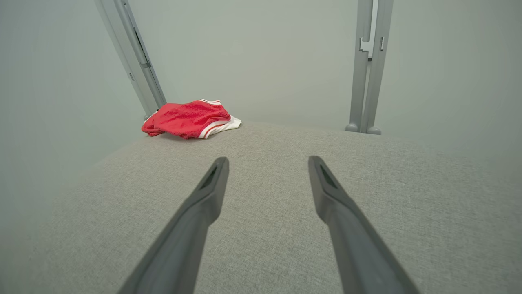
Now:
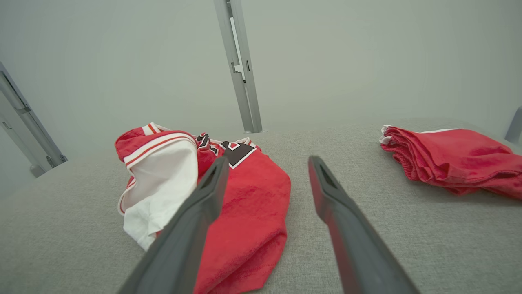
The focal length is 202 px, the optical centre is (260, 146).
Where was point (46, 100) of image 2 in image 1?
[164, 58]
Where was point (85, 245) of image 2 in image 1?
hidden
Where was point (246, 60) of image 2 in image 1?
[381, 37]
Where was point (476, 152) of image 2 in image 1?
out of view
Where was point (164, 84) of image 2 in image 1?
[272, 56]
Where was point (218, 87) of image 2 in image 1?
[333, 66]
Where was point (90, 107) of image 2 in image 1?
[199, 70]
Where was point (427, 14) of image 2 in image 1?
out of view
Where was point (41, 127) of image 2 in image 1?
[157, 83]
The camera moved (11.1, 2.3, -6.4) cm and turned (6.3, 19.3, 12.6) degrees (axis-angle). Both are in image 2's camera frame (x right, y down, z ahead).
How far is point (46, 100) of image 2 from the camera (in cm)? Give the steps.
Match in image 1: (164, 58)
Lens distortion: too large to triangulate
Depth ≈ 85.1 cm
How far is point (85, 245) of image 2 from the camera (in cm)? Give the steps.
Match in image 1: hidden, so can't triangulate
Depth ≈ 25.6 cm
